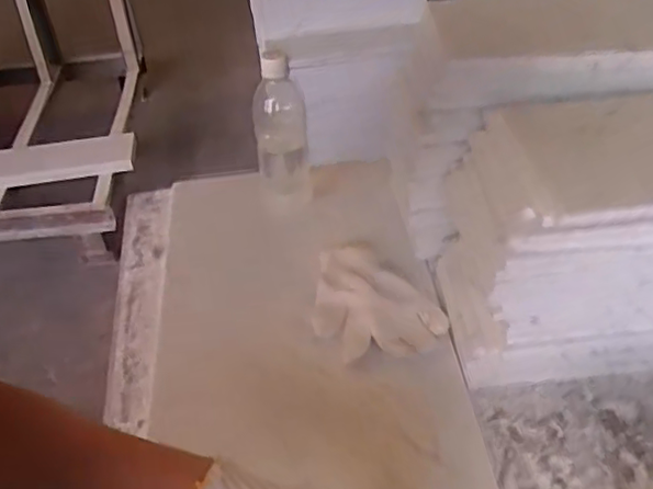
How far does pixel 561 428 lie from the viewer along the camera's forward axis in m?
0.65

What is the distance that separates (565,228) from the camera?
20.94 inches

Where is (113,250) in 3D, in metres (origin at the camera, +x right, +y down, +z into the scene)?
(-0.638, 0.018, 2.114)

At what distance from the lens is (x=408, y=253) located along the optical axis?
2.645 feet

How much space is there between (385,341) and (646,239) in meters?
0.27

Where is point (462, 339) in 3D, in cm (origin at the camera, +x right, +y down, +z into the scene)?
(13.0, 9.1, 68.4)

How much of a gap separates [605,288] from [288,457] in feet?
1.00

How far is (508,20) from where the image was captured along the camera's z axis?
2.340 ft

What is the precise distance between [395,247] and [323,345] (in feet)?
0.49

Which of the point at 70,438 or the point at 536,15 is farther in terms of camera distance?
the point at 536,15

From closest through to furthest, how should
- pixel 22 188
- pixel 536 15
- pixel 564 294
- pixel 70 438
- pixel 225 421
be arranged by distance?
pixel 70 438 → pixel 564 294 → pixel 225 421 → pixel 536 15 → pixel 22 188

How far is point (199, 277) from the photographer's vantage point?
86.2 cm

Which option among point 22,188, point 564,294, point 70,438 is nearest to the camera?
point 70,438

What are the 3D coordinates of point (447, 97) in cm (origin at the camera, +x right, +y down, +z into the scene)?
(11.8, -14.5, 69.3)

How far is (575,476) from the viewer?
0.61 m

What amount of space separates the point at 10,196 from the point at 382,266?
1688 millimetres

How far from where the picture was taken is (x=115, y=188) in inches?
86.87

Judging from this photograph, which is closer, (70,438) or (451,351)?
(70,438)

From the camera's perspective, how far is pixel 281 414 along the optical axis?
0.65m

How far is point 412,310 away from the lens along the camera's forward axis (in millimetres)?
752

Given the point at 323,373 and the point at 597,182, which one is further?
the point at 323,373

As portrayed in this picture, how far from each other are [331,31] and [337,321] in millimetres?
1613

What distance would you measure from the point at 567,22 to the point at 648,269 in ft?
0.88
